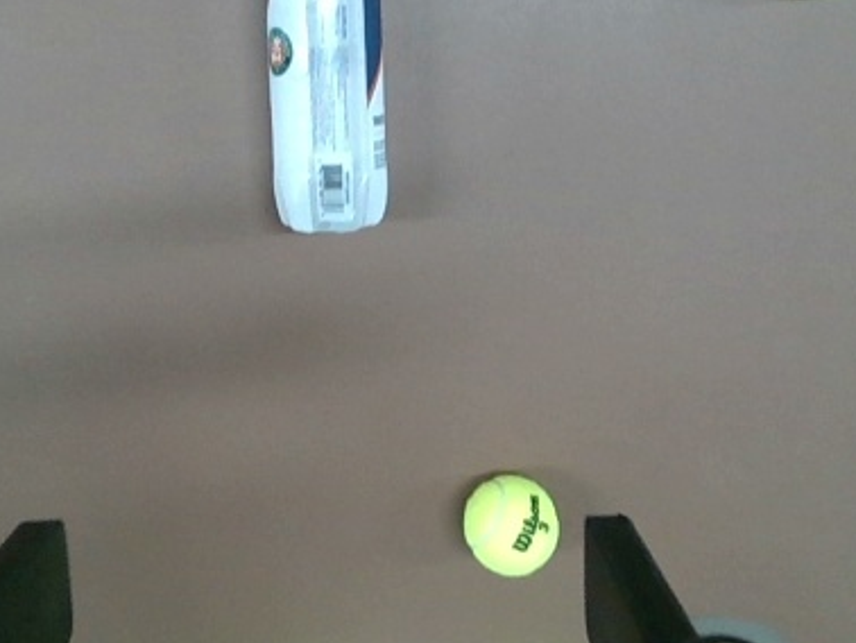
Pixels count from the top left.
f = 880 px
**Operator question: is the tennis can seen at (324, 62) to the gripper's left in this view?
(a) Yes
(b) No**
(a) Yes

